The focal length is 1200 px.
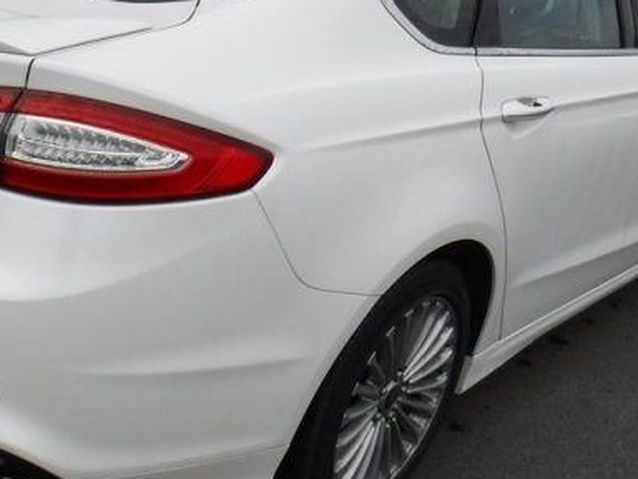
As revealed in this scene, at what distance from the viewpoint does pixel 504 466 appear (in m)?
3.43

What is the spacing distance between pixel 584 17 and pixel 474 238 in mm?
1016

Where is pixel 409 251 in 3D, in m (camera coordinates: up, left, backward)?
(-0.02, -0.19, -2.56)

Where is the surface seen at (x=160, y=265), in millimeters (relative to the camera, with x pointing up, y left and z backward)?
(-45, 278, -2084)

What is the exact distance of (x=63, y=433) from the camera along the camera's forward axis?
2.12m

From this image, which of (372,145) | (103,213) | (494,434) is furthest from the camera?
(494,434)

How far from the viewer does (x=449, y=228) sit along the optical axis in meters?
2.69

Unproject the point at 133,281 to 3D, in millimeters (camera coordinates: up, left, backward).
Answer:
(-74, 321, -2063)

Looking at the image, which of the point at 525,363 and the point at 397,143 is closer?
the point at 397,143

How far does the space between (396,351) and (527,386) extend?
1.27 m

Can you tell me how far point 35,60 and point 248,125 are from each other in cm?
40

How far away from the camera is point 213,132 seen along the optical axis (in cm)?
212

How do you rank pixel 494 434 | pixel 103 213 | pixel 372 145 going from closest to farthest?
1. pixel 103 213
2. pixel 372 145
3. pixel 494 434

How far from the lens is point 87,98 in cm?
203

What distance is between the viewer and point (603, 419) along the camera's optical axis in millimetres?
3828

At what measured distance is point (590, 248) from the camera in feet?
11.9

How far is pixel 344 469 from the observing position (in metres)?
2.80

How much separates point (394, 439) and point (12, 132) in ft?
4.54

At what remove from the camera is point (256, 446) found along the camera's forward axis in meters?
2.42

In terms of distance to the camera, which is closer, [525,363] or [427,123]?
[427,123]

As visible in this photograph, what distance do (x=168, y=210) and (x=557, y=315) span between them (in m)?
1.87

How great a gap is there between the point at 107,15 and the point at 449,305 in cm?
116

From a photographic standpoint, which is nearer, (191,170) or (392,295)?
(191,170)
